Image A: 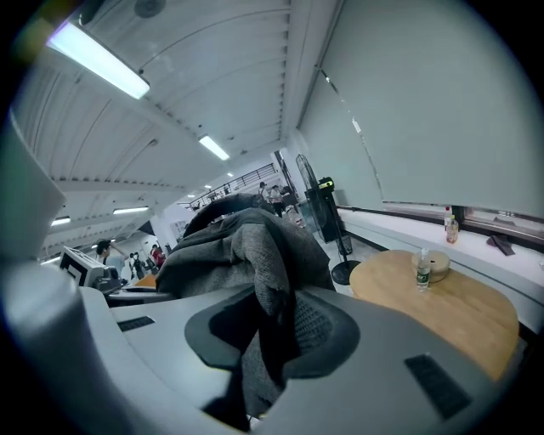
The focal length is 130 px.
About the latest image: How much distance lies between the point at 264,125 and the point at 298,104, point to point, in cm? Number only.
128

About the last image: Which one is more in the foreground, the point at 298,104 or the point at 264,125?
point at 298,104

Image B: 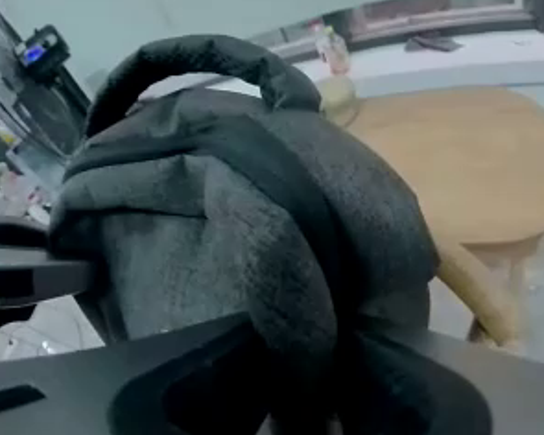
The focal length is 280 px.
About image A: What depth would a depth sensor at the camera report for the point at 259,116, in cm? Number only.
287

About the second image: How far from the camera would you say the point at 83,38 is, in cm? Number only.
195

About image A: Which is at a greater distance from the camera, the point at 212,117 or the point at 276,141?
point at 276,141

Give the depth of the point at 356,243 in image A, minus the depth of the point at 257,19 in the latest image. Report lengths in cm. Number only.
94

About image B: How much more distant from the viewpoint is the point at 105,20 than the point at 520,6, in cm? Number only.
96

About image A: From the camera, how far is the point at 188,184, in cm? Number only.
480

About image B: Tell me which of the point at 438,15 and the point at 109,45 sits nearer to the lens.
point at 438,15

